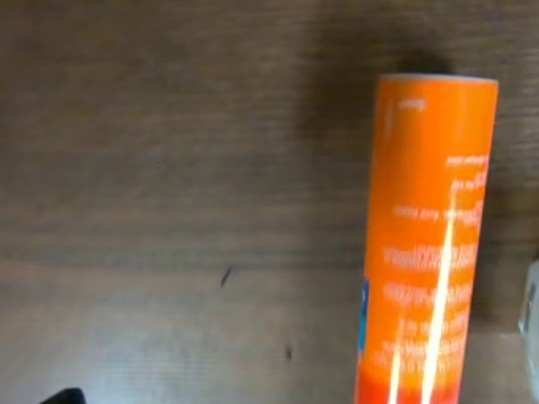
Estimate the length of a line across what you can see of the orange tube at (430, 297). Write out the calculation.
Real size ≈ 2.6 cm
Endpoints: (363, 292), (470, 301)
Size in pixels = sqrt((470 - 363)^2 + (301 - 292)^2) = 107 px
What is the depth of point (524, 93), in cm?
13.5
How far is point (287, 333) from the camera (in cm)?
16.0
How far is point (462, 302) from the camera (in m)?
0.124
